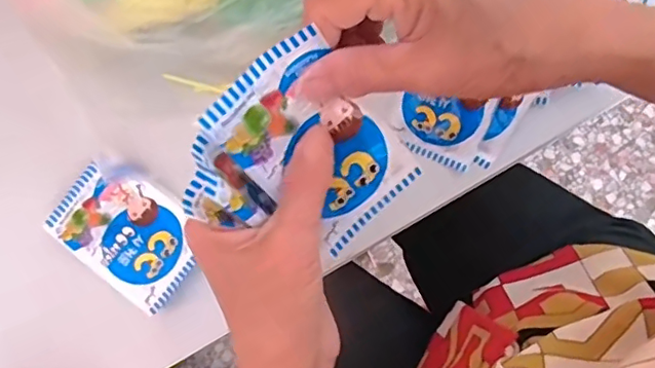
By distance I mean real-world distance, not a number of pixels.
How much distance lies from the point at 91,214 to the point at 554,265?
351 mm

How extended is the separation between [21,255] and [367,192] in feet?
0.974

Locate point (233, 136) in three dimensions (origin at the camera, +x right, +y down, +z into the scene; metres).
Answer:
(-0.041, -0.021, 0.249)

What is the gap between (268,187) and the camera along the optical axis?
0.877ft

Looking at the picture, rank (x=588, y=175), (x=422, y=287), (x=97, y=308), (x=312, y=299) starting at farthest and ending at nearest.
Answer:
(x=588, y=175) → (x=422, y=287) → (x=97, y=308) → (x=312, y=299)

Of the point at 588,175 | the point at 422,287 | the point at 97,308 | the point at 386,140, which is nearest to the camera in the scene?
the point at 386,140

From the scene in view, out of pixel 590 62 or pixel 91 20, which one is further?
pixel 91 20

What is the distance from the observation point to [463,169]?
404 mm

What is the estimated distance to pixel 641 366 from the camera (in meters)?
0.237

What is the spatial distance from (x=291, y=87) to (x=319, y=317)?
105mm

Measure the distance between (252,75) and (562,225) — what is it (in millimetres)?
392

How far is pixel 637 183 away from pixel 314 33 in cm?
100.9

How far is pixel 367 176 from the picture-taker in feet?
0.948

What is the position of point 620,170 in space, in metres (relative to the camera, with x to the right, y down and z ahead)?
(0.546, -0.026, 1.072)

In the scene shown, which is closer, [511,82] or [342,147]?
[511,82]

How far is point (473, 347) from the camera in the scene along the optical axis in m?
0.399

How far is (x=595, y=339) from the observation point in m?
0.308

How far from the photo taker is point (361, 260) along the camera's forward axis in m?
1.071

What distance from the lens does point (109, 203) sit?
0.401 metres

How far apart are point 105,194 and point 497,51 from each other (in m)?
0.289

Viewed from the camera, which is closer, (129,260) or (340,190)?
(340,190)

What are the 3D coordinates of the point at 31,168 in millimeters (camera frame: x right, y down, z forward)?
(-238, -13, 463)

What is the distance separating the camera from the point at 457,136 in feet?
1.310
